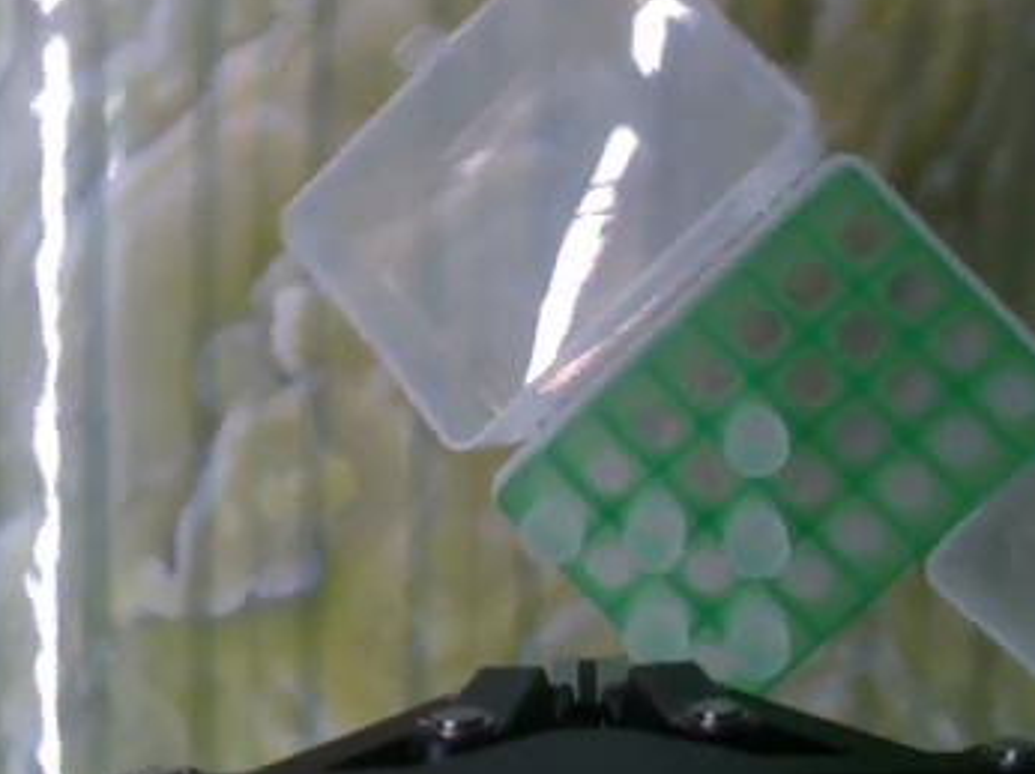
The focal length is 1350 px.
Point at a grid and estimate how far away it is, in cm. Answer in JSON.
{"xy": [839, 398], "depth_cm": 32.3}
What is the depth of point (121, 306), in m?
0.480
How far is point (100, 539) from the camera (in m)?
0.493
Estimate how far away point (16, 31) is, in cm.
46.9
